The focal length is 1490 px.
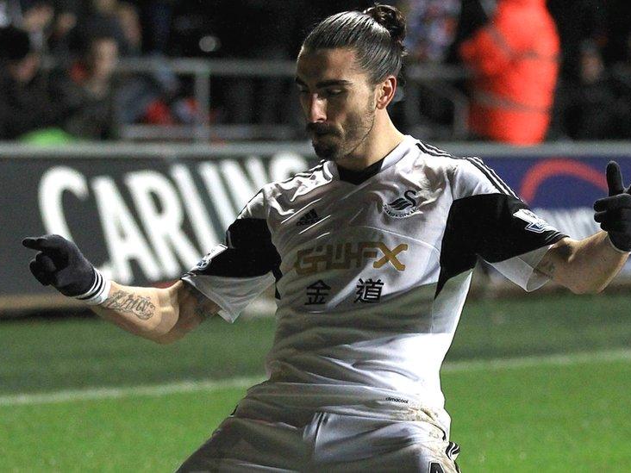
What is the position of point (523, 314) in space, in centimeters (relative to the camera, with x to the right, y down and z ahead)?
(188, 71, 1350)

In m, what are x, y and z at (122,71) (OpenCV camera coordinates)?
(-1.99, -1.71, 15.46)

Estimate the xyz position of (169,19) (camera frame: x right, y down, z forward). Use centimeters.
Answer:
(-166, -247, 1699)

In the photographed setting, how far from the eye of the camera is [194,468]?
14.7 ft

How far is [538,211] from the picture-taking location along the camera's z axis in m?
14.6

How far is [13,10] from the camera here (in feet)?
51.6

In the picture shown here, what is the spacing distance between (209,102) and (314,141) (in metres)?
12.3

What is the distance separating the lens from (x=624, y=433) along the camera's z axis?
26.5 feet

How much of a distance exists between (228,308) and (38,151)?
303 inches

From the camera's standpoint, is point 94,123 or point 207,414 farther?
point 94,123

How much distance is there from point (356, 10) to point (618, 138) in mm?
13520

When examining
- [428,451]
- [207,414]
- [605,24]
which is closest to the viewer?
[428,451]

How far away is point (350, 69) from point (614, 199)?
917mm

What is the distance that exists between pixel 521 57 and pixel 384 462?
11278mm

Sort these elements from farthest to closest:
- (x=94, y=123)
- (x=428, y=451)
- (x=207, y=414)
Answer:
(x=94, y=123) → (x=207, y=414) → (x=428, y=451)

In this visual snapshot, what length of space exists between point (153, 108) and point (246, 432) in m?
11.8

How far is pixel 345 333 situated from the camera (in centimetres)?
455

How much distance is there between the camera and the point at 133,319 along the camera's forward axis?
4.78 meters

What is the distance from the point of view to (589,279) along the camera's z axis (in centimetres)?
442

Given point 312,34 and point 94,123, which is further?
point 94,123

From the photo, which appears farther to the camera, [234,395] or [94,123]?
[94,123]

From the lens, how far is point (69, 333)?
11973 millimetres

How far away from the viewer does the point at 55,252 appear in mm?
4462
